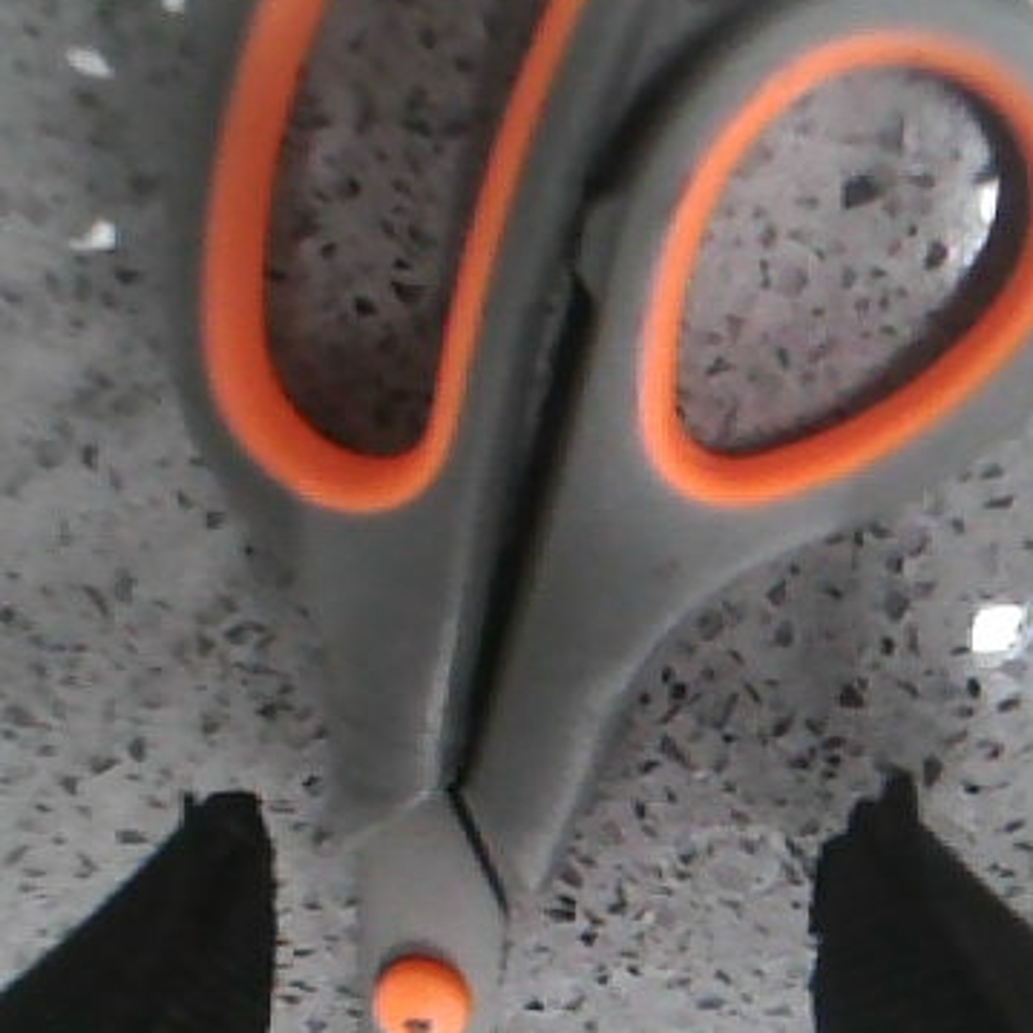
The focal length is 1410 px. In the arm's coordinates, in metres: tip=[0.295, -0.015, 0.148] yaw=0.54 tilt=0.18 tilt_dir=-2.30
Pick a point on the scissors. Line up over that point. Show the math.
Scissors: at (582, 415)
Going straight down, the gripper lands at: (588, 742)
Offset right in the picture ≈ -0.002 m
Offset up in the picture ≈ 0.033 m
Picture right, in the arm's axes = (cos(yaw), sin(yaw)) = (cos(0.54), sin(0.54)) = (0.858, 0.514)
Picture up, in the arm's axes = (-sin(yaw), cos(yaw)) = (-0.514, 0.858)
Move = offset right * picture right + offset up * picture up = -0.002 * (0.858, 0.514) + 0.033 * (-0.514, 0.858) = (-0.019, 0.027) m
New position = tip + move = (0.295, -0.015) + (-0.019, 0.027) = (0.276, 0.012) m
Length of the move = sqrt((-0.019)^2 + 0.027^2) = 0.033 m
Lined up before the move (within 0.02 m)? 0.033 >= 0.02, so no
